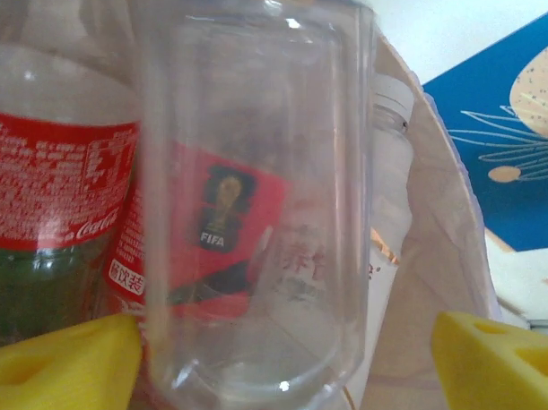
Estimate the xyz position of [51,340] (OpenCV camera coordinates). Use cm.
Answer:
(-4.8, 3.0, 7.7)

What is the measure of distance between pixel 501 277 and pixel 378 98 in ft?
2.309

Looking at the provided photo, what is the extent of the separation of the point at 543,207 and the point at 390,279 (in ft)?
1.520

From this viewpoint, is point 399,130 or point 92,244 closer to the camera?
point 92,244

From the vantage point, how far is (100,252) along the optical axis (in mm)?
130

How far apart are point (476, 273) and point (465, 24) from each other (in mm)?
230

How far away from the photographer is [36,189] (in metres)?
0.101

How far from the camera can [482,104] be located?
1.193 ft

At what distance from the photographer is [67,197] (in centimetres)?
10.7

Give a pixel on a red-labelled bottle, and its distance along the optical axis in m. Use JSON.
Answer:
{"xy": [55, 184], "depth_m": 0.103}

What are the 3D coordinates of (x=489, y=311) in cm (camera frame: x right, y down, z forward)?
(11.0, 5.4, 17.8)

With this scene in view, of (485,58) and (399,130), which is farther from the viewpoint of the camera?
(485,58)

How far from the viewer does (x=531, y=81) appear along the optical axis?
327 mm

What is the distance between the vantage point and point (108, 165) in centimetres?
11.2

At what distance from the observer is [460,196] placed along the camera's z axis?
0.636 ft

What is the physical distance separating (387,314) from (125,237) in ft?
0.536

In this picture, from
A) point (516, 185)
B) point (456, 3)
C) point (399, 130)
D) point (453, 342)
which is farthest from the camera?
point (516, 185)

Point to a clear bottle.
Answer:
(252, 193)

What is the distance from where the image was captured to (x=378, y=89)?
18.9 centimetres
